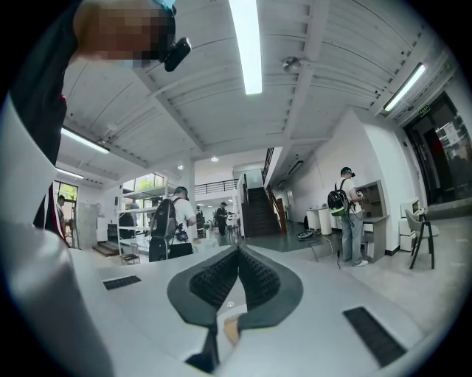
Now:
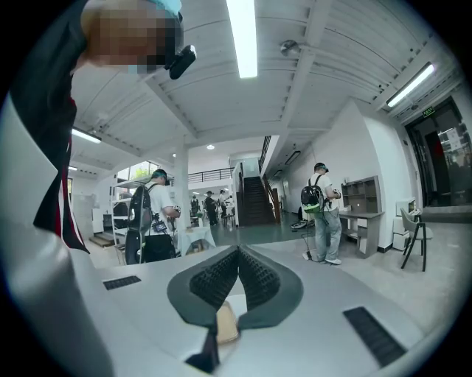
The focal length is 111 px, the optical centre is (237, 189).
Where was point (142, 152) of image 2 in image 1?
[149, 164]
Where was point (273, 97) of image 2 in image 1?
[275, 111]
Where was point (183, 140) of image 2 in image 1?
[190, 153]
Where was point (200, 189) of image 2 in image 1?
[204, 201]
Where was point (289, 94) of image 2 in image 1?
[291, 107]
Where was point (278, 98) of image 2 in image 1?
[280, 111]
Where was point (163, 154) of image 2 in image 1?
[169, 166]
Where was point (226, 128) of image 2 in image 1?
[231, 141]
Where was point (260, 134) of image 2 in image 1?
[264, 146]
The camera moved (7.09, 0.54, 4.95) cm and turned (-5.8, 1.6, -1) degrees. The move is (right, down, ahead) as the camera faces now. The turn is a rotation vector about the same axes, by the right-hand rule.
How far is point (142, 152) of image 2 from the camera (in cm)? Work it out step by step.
Match in image 1: (149, 164)
Lens distortion: too large to triangulate
Estimated depth ≈ 292.3 cm
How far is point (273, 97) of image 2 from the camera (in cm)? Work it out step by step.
Match in image 1: (275, 111)
Lens distortion: too large to triangulate
Estimated depth ≈ 175.1 cm
